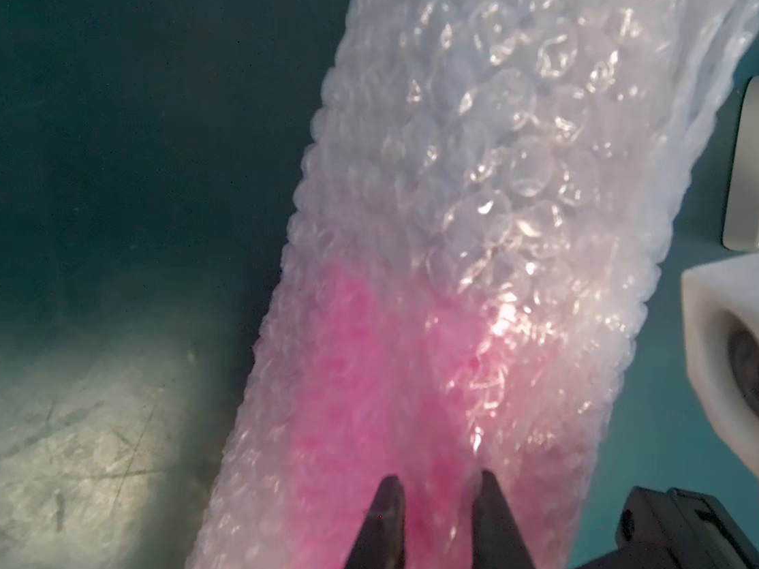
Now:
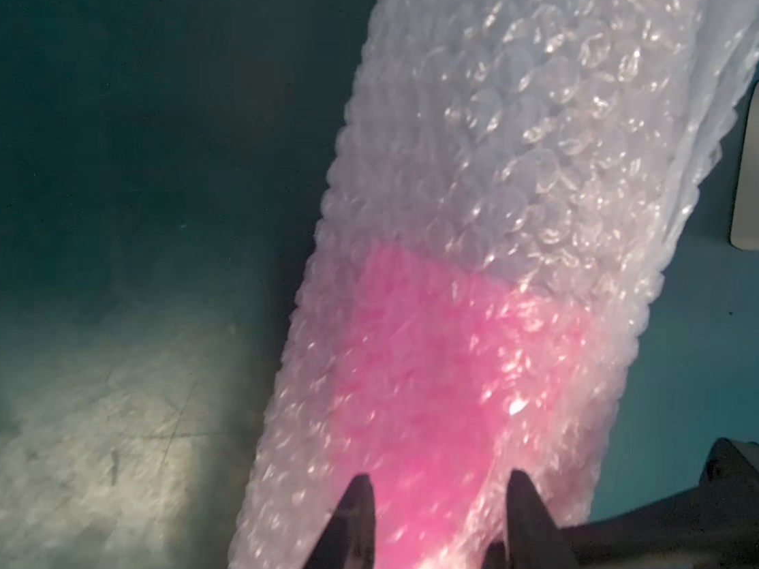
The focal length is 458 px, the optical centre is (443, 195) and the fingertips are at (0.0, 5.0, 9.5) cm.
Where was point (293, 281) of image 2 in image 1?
[260, 305]
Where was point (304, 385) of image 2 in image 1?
[265, 423]
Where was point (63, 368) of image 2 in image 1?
out of view
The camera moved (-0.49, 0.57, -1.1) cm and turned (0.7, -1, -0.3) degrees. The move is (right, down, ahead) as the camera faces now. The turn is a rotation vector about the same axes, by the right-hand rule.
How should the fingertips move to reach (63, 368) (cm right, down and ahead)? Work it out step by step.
In image 1: out of view, so can't triangulate
Depth ≈ 12.6 cm
Right of the camera ≈ -10.5 cm
Down from the camera ≈ 4.4 cm
From the fingertips = (right, down, depth) − fingertips = (-10.5, 4.4, 12.6) − (0.0, 5.0, 9.5) = (-10.5, -0.6, 3.1) cm
Between the fingers? no
